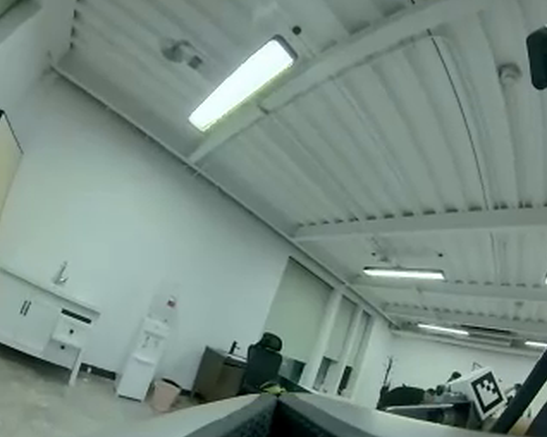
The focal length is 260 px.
Has the ceiling lights at 239,85 got more than 10 feet of space between it and the camera?
A) No
B) Yes
Answer: A)
What's the straight distance from the ceiling lights at 239,85 over to pixel 196,219?
A) 10.9 feet
B) 4.2 feet
C) 2.6 feet
D) 6.8 feet
Answer: D)
Pick the farther one: pixel 341,322 or pixel 196,219.
A) pixel 341,322
B) pixel 196,219
Answer: A)
What distance is pixel 179,367 from the camera at?
A) 41.4 feet
B) 9.5 feet
C) 15.6 feet
D) 25.4 feet
Answer: B)
Which is further off, pixel 181,301 or pixel 255,45?
A) pixel 255,45
B) pixel 181,301
Answer: B)
